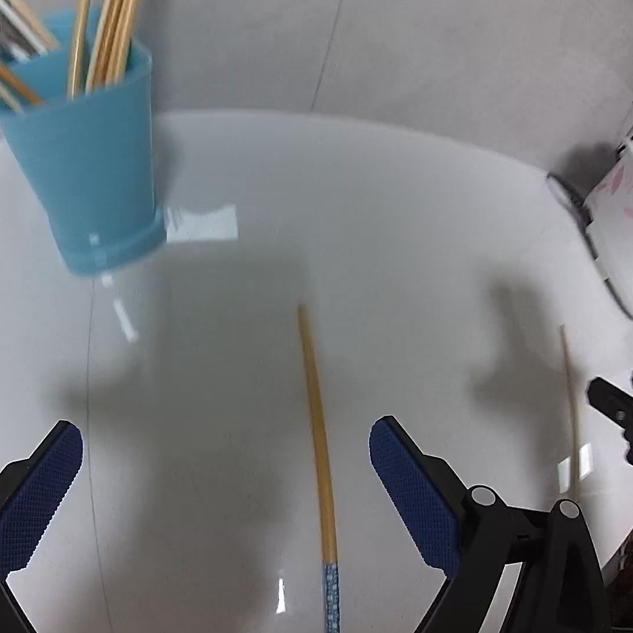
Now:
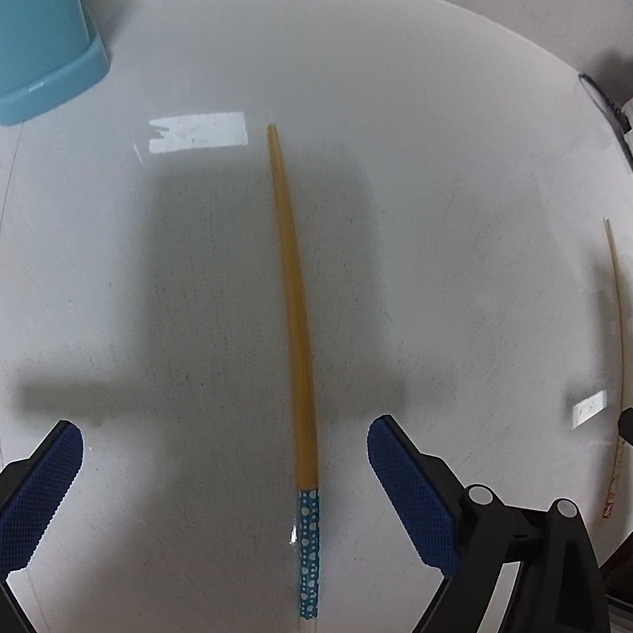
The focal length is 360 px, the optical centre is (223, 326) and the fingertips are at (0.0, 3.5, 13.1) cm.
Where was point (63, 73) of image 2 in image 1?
[133, 239]
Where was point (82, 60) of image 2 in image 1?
[149, 229]
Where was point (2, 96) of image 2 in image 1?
[77, 252]
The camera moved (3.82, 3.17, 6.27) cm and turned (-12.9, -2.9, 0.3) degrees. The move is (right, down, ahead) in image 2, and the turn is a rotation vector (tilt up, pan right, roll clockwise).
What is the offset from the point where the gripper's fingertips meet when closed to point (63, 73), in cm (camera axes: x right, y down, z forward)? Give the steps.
In image 1: (133, 239)
Lens distortion: too large to triangulate
Estimated depth: about 14.3 cm
Right of the camera: about -8.6 cm
Down from the camera: about -13.6 cm
From the fingertips = (right, down, depth) - fingertips = (-8.6, -13.6, 14.3) - (0.0, 3.5, 13.1) = (-8.6, -17.1, 1.2) cm
Is that point where the fingertips would close? no
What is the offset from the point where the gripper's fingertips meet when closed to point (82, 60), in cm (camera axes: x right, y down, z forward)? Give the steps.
In image 1: (149, 229)
Lens distortion: too large to triangulate
Estimated depth: about 14.3 cm
Right of the camera: about -7.6 cm
Down from the camera: about -14.4 cm
From the fingertips = (right, down, depth) - fingertips = (-7.6, -14.4, 14.3) - (0.0, 3.5, 13.1) = (-7.6, -17.9, 1.2) cm
Is that point where the fingertips would close? no
